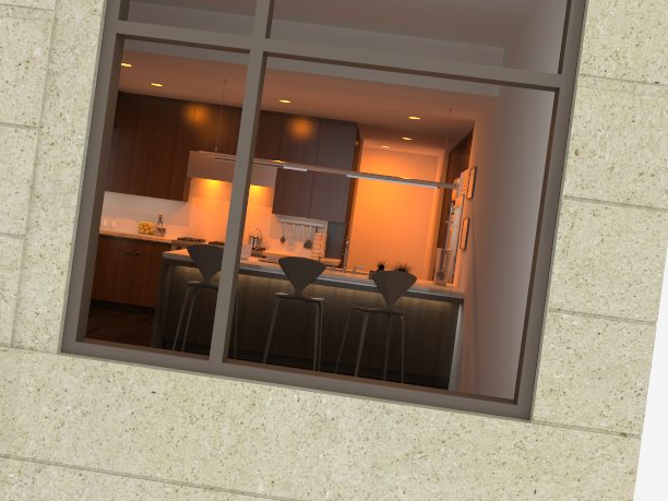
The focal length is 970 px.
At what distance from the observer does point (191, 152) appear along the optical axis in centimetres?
1162

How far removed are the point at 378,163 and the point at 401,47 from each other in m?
7.38

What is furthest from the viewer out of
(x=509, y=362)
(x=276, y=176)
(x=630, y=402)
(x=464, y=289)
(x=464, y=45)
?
(x=276, y=176)

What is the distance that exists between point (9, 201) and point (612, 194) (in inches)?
114

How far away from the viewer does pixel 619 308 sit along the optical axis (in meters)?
4.56

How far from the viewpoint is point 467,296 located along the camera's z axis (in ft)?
27.1

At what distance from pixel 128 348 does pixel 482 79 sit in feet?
7.17

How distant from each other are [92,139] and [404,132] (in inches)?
301

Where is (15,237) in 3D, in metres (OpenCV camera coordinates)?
(-1.56, -0.06, 4.75)

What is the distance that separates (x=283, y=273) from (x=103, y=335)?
6.63ft

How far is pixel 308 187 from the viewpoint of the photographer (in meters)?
11.6

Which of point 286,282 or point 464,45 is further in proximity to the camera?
point 286,282

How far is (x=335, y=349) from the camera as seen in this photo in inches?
352

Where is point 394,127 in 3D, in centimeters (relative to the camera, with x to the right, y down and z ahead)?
(73, -148, 1155)

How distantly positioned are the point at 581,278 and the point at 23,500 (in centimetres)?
290

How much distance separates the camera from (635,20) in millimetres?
4515

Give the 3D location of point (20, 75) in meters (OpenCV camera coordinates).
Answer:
(-1.53, -0.85, 4.72)

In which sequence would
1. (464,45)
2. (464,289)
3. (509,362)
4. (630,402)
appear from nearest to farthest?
(630,402) → (509,362) → (464,45) → (464,289)

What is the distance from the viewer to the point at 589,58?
14.9 feet

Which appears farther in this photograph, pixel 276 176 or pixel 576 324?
pixel 276 176

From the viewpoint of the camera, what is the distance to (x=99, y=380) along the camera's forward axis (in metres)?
4.72

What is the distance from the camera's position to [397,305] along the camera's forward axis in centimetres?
889

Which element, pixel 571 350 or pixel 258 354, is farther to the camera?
pixel 258 354
